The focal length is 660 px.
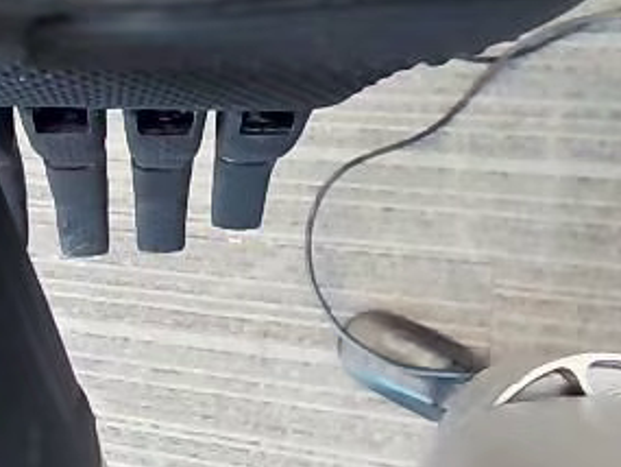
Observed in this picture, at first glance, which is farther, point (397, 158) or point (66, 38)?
point (397, 158)

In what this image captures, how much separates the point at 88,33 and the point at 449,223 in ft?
1.90

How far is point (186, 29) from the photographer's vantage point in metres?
0.07

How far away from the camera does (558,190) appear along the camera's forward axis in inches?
25.04

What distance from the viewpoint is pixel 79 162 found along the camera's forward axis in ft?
0.44

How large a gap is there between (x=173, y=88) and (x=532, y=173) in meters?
0.59

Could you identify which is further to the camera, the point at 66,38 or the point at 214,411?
the point at 214,411

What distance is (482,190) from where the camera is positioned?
62.7cm

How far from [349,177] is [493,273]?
0.15m

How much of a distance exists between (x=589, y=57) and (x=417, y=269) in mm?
238

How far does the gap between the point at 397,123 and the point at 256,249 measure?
173 millimetres

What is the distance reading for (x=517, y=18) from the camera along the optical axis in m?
0.08

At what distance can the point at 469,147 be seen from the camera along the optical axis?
0.63 m

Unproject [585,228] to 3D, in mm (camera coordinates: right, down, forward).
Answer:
(228, -7, 637)

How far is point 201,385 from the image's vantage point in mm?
632

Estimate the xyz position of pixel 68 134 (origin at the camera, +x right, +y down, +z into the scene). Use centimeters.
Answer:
(-4.6, -1.9, 11.8)

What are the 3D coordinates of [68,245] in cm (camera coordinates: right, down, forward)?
(-6.2, 0.4, 16.2)

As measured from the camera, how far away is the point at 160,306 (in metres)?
0.63

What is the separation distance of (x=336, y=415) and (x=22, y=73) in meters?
0.58

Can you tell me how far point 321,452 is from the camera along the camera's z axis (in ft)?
2.05
